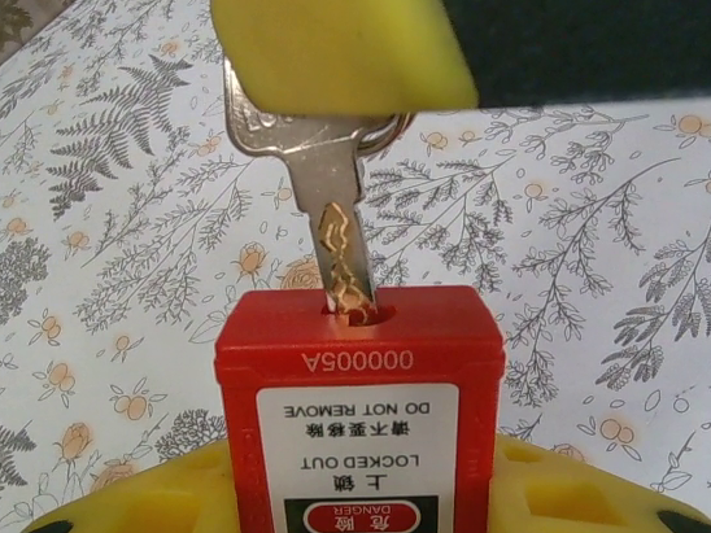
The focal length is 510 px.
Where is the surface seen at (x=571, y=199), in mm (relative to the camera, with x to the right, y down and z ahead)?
(118, -37, 276)

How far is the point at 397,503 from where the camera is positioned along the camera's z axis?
7.1 cm

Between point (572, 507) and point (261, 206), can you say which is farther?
point (261, 206)

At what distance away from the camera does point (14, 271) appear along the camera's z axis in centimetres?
34.0

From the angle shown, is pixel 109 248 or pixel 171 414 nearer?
pixel 171 414

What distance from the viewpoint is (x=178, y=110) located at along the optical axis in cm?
37.7

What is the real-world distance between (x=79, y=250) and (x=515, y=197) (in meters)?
0.281

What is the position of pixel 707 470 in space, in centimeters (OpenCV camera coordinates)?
(14.7, 8.5, 20.7)

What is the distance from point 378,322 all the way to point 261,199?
26.4 centimetres

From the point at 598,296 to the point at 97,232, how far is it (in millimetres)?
310

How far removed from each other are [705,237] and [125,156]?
0.368m

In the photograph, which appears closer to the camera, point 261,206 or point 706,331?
point 706,331

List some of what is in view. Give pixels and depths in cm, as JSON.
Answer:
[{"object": "key", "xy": [323, 210], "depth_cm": 6.6}, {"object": "small red padlock", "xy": [360, 431], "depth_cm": 6.8}]

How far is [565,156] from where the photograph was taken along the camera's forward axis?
11.36 inches

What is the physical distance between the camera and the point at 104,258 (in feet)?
1.078

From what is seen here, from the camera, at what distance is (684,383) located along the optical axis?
0.224 metres

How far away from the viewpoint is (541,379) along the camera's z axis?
238mm

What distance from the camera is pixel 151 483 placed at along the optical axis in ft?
0.240
